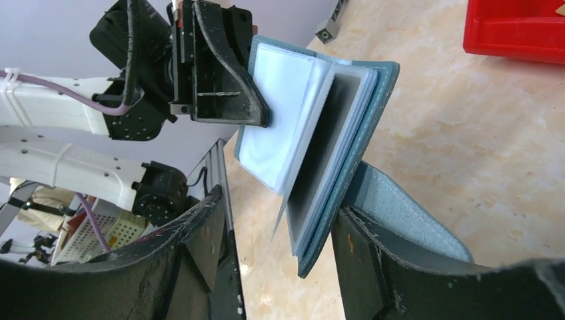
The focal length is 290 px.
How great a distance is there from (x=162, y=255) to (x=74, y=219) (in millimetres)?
877

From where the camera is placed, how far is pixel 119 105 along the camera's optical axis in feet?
1.060

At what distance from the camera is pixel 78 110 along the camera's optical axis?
1.092ft

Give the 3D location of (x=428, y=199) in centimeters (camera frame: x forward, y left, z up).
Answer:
(24.8, -12.6, -3.3)

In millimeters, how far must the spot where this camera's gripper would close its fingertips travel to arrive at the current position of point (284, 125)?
70

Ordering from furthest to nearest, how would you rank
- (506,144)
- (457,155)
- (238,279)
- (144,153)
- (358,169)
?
1. (144,153)
2. (238,279)
3. (457,155)
4. (506,144)
5. (358,169)

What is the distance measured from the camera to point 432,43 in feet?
1.140

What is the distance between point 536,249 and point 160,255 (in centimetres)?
21.8

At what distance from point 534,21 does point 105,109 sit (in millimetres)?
400

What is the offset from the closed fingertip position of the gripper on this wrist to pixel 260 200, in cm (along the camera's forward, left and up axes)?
(31.1, 3.1, -4.1)

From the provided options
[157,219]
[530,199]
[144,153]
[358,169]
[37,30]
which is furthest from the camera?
[144,153]

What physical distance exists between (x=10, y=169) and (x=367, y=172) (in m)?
0.468

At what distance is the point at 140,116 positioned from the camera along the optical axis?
0.333 meters

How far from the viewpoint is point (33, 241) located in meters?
2.917

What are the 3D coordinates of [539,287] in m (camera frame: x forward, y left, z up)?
(0.033, -0.030, -0.015)

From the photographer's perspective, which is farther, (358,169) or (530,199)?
(530,199)

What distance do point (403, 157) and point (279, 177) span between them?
15.0 centimetres

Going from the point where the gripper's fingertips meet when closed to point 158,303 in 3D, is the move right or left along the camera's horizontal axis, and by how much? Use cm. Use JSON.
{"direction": "left", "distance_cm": 2.7}

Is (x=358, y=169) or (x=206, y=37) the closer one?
(x=358, y=169)

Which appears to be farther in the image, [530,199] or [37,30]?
[37,30]

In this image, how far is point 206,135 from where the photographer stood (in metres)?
0.774

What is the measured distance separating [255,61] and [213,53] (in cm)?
3.8

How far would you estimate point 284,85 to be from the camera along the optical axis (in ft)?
0.642

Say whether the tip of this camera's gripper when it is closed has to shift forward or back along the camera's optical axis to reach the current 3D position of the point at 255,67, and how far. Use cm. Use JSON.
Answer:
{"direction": "forward", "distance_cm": 6.7}

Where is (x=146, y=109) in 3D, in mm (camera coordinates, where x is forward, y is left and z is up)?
(328, 156, 60)

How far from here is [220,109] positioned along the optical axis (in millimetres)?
251

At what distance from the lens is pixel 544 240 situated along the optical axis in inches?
6.96
